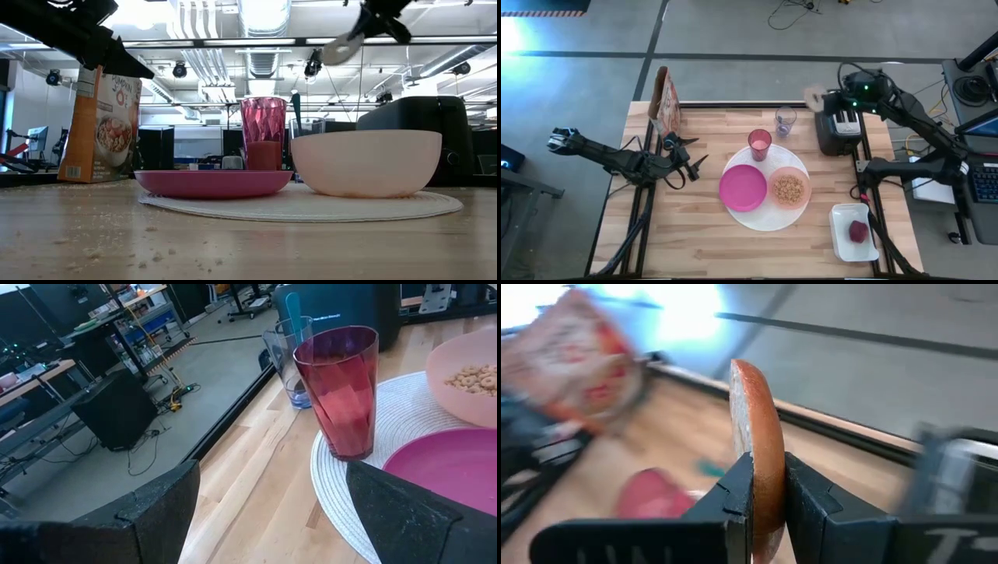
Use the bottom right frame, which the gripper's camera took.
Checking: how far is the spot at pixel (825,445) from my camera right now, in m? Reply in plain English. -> The range from the camera to the spot at pixel (825,445) is 0.471 m.
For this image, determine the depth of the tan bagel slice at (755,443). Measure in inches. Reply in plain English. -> The tan bagel slice at (755,443) appears at a camera distance of 3.6 in.
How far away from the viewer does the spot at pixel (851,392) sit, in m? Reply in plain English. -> The spot at pixel (851,392) lies at roughly 1.473 m from the camera.
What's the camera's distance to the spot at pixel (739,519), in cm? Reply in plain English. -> Measured from the camera, the spot at pixel (739,519) is 5.5 cm away.
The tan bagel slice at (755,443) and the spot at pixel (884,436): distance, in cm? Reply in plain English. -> The Euclidean distance from the tan bagel slice at (755,443) to the spot at pixel (884,436) measures 43.5 cm.
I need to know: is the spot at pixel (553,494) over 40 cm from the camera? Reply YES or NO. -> YES.
